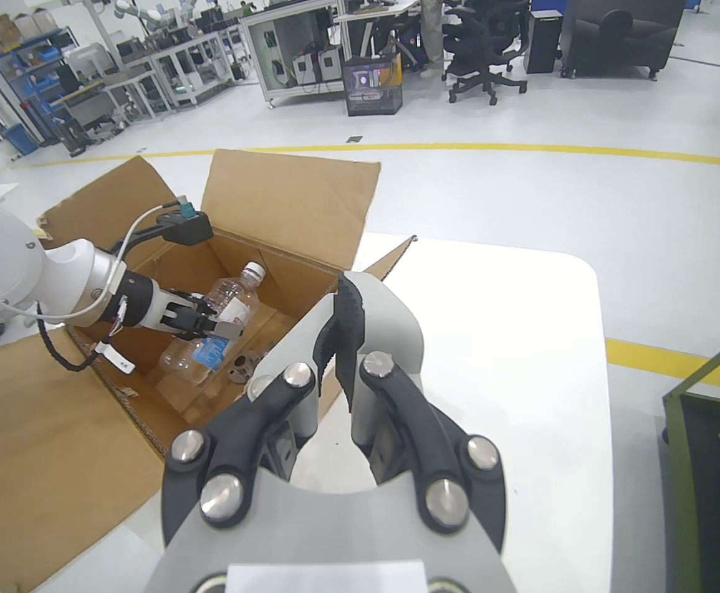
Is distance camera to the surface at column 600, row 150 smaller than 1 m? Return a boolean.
False

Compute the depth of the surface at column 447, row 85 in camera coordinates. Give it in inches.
119.1 in

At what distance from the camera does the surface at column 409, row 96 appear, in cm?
296.9 cm

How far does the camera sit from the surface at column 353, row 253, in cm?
32.3 cm

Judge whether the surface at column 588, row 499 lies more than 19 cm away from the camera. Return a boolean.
True

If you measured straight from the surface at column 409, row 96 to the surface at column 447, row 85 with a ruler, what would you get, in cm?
43.9 cm

